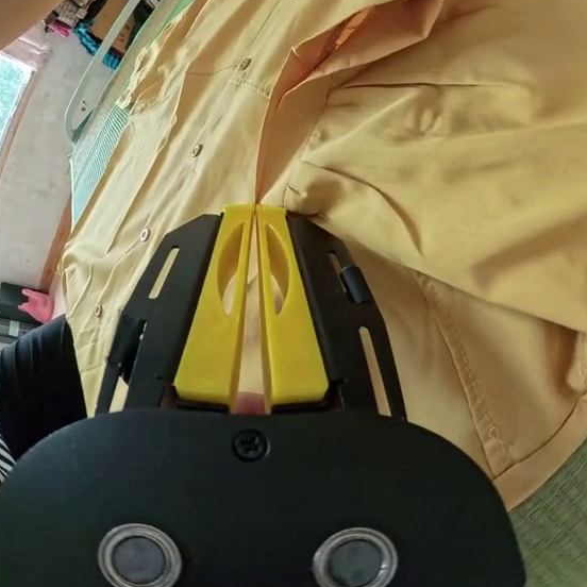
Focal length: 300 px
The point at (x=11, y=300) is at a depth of 230.5 centimetres.
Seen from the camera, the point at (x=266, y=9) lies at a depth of 21.0 centimetres.
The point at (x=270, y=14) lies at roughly 20.5 centimetres from the camera.
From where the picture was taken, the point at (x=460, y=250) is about 10.2 centimetres away.
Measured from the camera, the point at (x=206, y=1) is 29.1 centimetres away.
